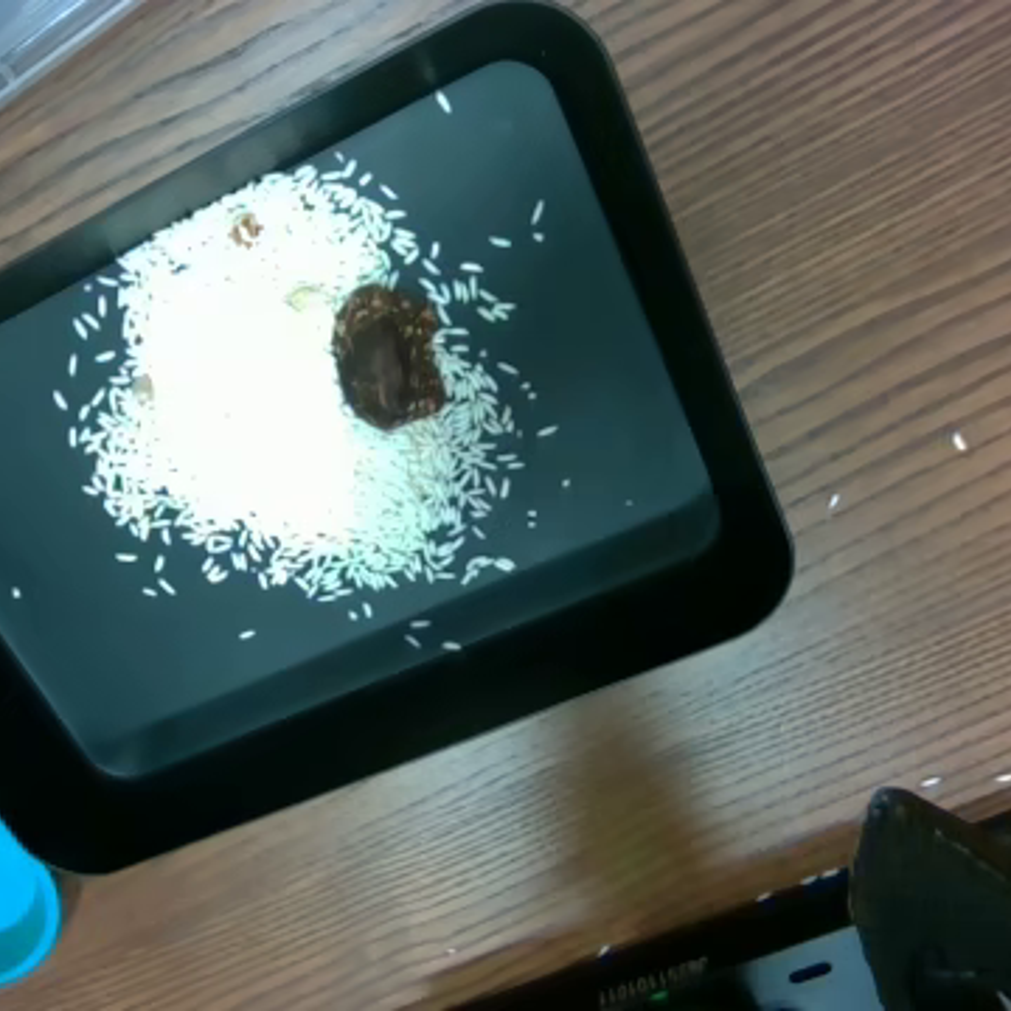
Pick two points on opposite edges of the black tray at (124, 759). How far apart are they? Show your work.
Real span ≈ 19.9 cm
Opposite edges: (138, 194), (434, 748)
Apparent span = sqrt((434 - 138)^2 + (748 - 194)^2) = 628 px
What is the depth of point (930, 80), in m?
0.254
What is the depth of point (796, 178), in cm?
26.5
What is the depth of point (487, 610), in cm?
31.6
